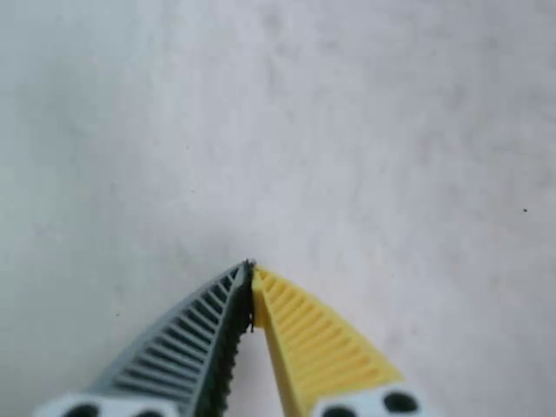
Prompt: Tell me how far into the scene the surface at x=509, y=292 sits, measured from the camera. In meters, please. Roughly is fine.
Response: 0.14 m.

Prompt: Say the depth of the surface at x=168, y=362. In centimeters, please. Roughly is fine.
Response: 9 cm.

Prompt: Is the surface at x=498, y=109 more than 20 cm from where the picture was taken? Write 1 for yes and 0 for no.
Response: 0

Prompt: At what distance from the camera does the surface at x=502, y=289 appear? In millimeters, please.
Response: 139 mm.

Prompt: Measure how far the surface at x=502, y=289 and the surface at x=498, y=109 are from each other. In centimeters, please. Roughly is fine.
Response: 7 cm.

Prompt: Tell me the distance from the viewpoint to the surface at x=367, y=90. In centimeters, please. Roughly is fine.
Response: 16 cm.

